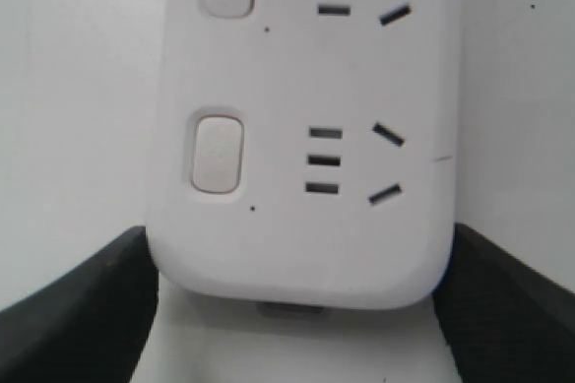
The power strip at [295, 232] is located 0.017 meters from the end effector's fingertips.
